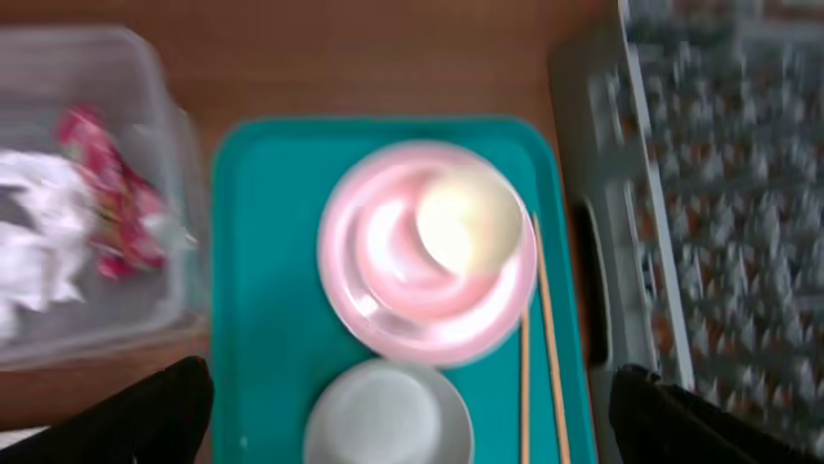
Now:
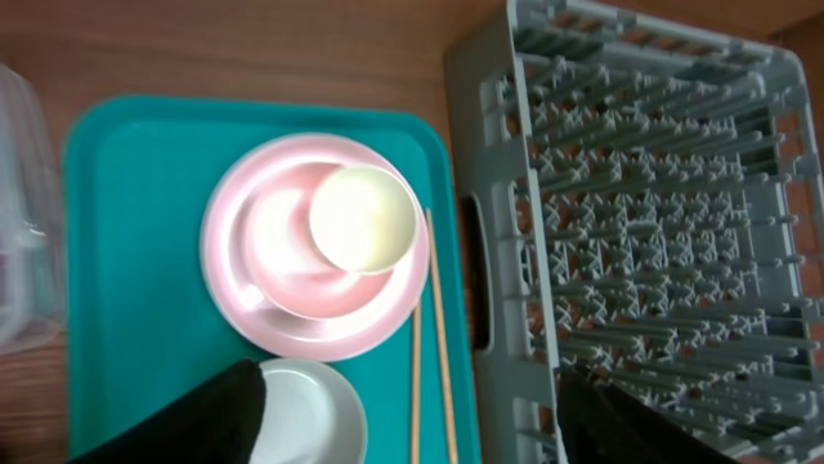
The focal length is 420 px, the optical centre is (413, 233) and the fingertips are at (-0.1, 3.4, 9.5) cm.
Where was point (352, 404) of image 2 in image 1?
[458, 410]
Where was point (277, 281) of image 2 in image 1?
[388, 285]
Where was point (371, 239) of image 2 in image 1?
[478, 241]
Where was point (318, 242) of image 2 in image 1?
[427, 244]
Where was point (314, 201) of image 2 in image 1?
[423, 206]
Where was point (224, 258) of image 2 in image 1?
[339, 264]
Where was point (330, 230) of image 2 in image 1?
[438, 232]
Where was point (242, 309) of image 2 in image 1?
[355, 313]
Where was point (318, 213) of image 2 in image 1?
[426, 217]
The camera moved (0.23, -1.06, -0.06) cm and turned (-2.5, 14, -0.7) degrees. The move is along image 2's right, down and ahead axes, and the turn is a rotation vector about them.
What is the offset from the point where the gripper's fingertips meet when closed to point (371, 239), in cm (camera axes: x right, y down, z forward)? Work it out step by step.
Same point in image 1: (478, 241)
Lens distortion: small
Without the rotation = (478, 241) rotated by (2.5, -14, 0.7) degrees = (375, 223)
Parallax in y = 223 - 239 = -16 px
Pixels from centre = 223 - 233 = -10 px
Depth = (focal length · move down - pixels from centre · move ahead) / parallax = (420 · (-1.06) - (-10) · (-0.06)) / (-16) = (-445.2 - 0.6) / (-16) = -445.8 / (-16) = 27.9 cm
Right of the camera = (x - centre x) · depth / focal length = (371 - 413) · 27.9 / 420 = -2.8 cm
Down from the camera = (y - centre y) · depth / focal length = (239 - 233) · 27.9 / 420 = 0.4 cm
From the fingertips = (right, down, depth) - fingertips = (-2.8, 0.4, 27.9) - (-0.1, 3.4, 9.5) = (-2.7, -3.0, 18.4) cm
If I closed now, would that point be between the fingertips? no
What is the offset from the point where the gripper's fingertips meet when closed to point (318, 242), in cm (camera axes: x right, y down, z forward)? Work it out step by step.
Same point in image 1: (427, 244)
Lens distortion: small
Without the rotation = (427, 244) rotated by (2.5, -14, 0.7) degrees = (323, 225)
Parallax in y = 225 - 242 = -17 px
Pixels from centre = 225 - 233 = -8 px
Depth = (focal length · move down - pixels from centre · move ahead) / parallax = (420 · (-1.06) - (-8) · (-0.06)) / (-17) = (-445.2 - 0.48) / (-17) = -445.68 / (-17) = 26.2 cm
Right of the camera = (x - centre x) · depth / focal length = (318 - 413) · 26.2 / 420 = -5.9 cm
Down from the camera = (y - centre y) · depth / focal length = (242 - 233) · 26.2 / 420 = 0.6 cm
From the fingertips = (right, down, depth) - fingertips = (-5.9, 0.6, 26.2) - (-0.1, 3.4, 9.5) = (-5.8, -2.8, 16.7) cm
If I closed now, would that point be between the fingertips? no
